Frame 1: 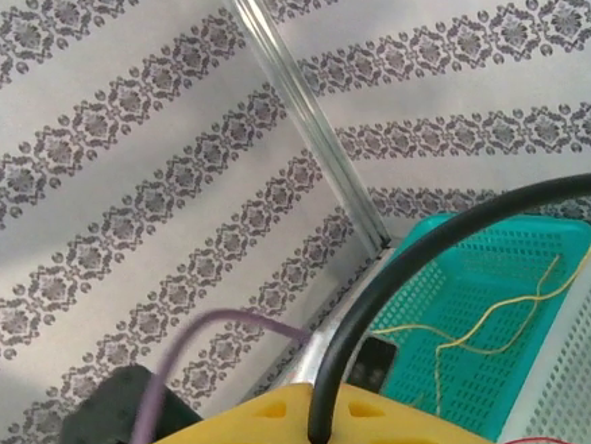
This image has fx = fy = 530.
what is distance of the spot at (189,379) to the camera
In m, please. 0.837 metres
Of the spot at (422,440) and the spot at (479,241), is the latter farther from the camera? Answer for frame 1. Yes
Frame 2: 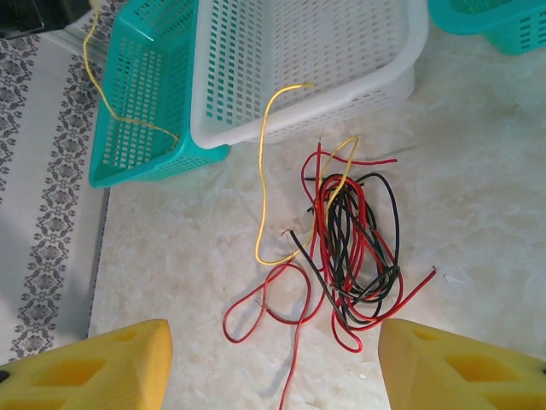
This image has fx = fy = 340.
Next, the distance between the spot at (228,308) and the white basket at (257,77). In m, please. 0.316 metres
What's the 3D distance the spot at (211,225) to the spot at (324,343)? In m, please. 0.237 metres
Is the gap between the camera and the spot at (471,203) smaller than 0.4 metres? Yes
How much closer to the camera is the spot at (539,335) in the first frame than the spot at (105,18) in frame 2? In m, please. 0.172 metres
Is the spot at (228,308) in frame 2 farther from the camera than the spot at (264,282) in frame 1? No
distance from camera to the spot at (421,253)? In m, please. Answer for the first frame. 0.077 metres
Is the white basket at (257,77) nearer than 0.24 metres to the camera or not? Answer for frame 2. No
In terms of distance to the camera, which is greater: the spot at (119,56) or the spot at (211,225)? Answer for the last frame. The spot at (119,56)
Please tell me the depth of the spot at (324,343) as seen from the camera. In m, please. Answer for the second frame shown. 0.349 metres
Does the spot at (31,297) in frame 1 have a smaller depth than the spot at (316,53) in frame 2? No
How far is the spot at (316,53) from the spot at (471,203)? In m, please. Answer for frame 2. 0.263 metres
